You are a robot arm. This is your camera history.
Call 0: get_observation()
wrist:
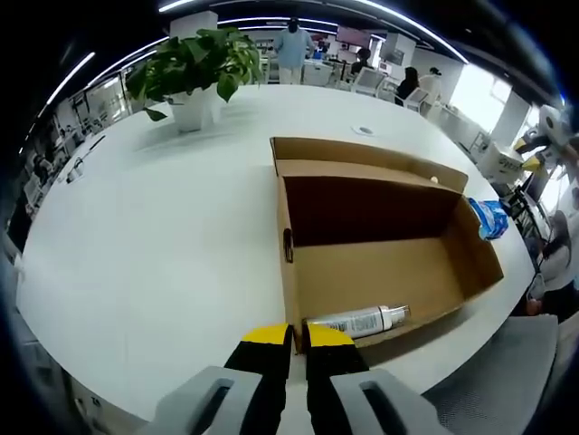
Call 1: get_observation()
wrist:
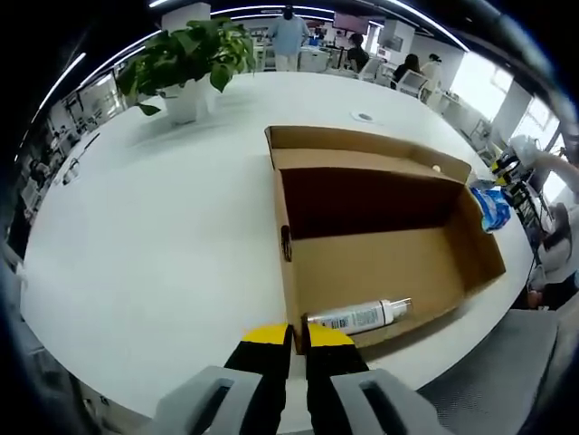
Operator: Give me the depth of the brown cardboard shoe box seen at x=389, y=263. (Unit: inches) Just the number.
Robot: 9.0
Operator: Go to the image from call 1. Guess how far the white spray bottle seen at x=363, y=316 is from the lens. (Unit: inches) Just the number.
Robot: 6.5
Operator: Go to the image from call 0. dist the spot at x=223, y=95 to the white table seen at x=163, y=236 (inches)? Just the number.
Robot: 12.2
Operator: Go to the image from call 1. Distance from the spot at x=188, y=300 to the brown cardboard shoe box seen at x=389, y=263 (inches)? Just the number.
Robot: 10.0
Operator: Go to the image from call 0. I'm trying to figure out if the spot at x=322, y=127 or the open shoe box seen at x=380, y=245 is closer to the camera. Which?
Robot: open shoe box seen at x=380, y=245
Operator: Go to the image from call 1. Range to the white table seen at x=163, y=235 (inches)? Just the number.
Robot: 8.7
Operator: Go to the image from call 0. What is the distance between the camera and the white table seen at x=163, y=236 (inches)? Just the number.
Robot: 9.0
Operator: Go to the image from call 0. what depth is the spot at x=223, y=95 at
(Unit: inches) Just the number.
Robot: 11.9
